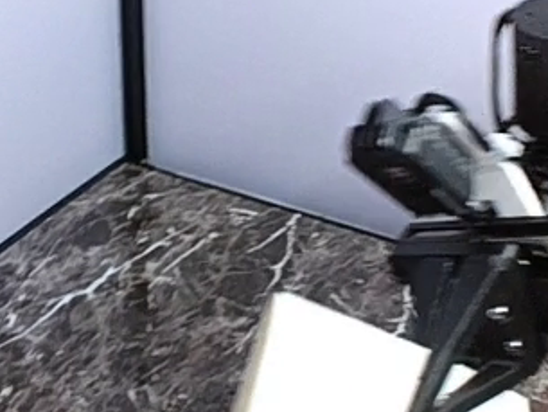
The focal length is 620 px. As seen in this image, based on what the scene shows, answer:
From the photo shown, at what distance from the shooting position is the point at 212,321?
2.200 ft

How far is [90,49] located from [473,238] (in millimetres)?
730

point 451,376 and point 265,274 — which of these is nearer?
point 451,376

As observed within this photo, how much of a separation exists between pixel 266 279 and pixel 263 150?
0.263 meters

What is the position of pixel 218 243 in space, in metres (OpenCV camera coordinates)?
(-0.072, 0.049, 0.794)

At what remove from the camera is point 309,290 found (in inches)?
28.55

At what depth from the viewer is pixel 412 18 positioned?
2.443 ft

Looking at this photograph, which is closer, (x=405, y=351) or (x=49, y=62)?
(x=405, y=351)

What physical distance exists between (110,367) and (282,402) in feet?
1.437

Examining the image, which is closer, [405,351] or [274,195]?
[405,351]

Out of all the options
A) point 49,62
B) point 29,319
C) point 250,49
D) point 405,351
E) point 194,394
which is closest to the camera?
point 405,351

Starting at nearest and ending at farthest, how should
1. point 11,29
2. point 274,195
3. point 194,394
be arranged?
point 194,394 → point 11,29 → point 274,195

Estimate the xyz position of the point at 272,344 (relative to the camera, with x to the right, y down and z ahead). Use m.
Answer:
(0.000, 0.046, 0.202)

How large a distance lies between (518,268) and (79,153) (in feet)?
2.523

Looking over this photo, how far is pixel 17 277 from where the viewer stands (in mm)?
700

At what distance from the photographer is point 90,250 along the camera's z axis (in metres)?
0.758

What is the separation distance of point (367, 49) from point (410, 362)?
618mm

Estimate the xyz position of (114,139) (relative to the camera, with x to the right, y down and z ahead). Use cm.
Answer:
(-25.8, -10.8, 97.3)

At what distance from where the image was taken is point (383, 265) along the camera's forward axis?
77.9cm

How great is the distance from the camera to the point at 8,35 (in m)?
0.699

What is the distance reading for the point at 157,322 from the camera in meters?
0.659

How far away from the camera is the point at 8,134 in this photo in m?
0.744

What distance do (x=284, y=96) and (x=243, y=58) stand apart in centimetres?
8.2
